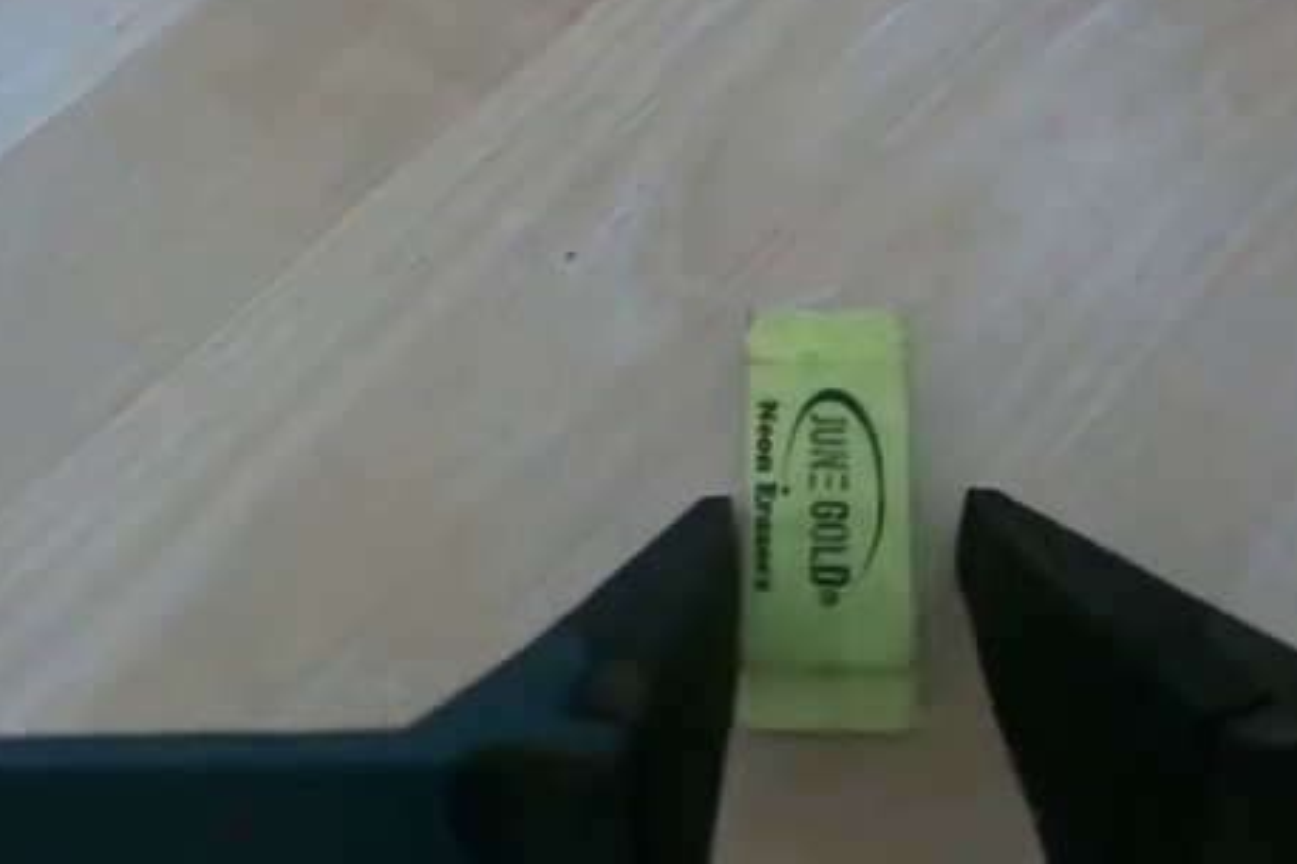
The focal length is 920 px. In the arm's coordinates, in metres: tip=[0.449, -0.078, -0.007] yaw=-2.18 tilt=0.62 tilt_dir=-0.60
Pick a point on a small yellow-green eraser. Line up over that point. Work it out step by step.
Small yellow-green eraser: at (828, 528)
Spot straight below the gripper: (842, 523)
Gap right in the picture ~ -0.002 m
Gap up in the picture ~ -0.001 m
Picture right, in the arm's axes = (cos(yaw), sin(yaw)) = (cos(-2.18), sin(-2.18)) = (-0.572, -0.820)
Picture up, in the arm's axes = (-sin(yaw), cos(yaw)) = (0.820, -0.572)
Move = gap right * picture right + gap up * picture up = -0.002 * (-0.572, -0.820) + (-0.001) * (0.820, -0.572) = (0.000, 0.002) m
Goal = tip + move = (0.449, -0.078) + (0.000, 0.002) = (0.449, -0.076) m
Length of the move = sqrt(0.000**2 + 0.002**2) = 0.002 m
Lined up already (within 0.02 m)? 0.002 < 0.02, so yes
